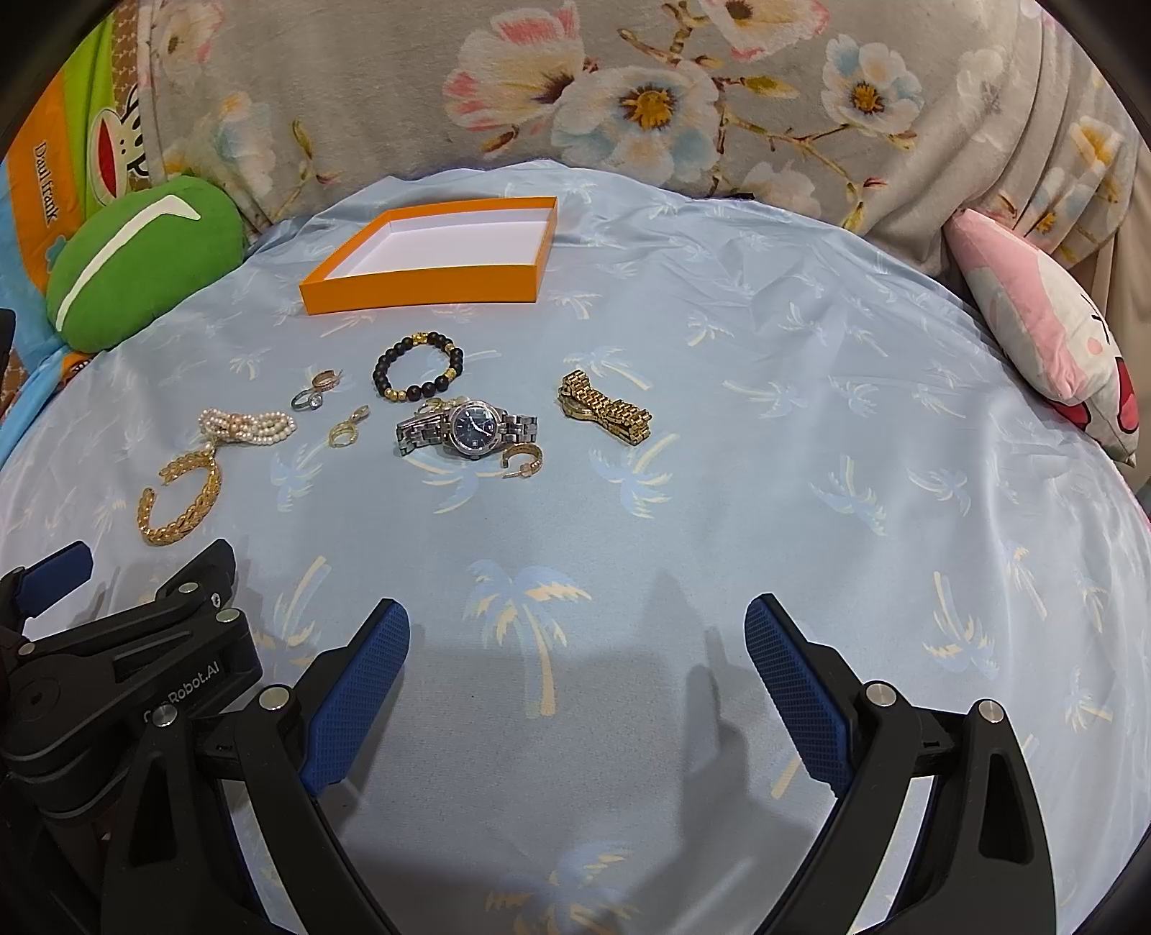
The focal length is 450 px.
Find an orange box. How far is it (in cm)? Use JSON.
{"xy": [485, 248], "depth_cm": 39.5}
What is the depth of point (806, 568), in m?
0.158
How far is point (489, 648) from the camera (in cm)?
13.4
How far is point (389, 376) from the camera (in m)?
0.243
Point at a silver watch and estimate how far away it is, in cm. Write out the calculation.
Location: (469, 426)
Opposite edges: (465, 456), (468, 398)
Size in pixels = √((468 - 465)² + (456 - 398)²) = 58 px
Real size ≈ 2.6 cm
Distance from the camera = focal length × real size / size in pixels = 450 × 2.6 / 58 = 20.2 cm
